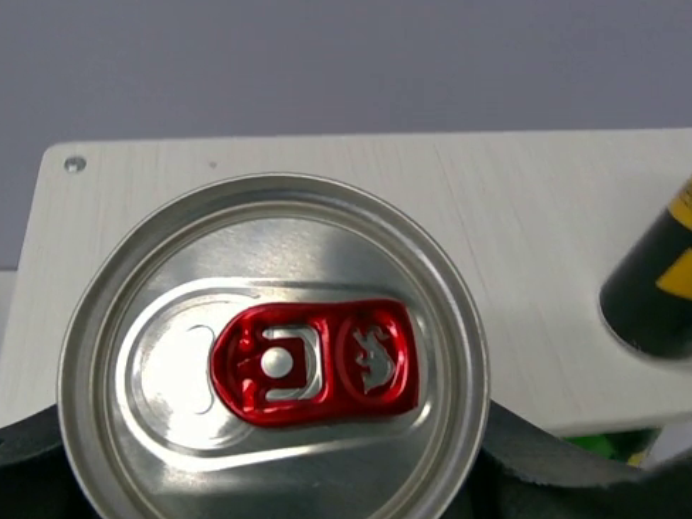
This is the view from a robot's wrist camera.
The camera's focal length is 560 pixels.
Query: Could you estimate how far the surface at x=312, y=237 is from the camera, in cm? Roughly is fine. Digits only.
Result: 8
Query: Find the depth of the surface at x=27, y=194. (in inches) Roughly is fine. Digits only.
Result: 22
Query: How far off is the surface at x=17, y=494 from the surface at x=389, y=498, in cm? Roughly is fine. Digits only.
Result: 4
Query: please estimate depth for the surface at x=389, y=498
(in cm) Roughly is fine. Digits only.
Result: 7
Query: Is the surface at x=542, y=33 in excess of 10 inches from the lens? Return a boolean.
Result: true
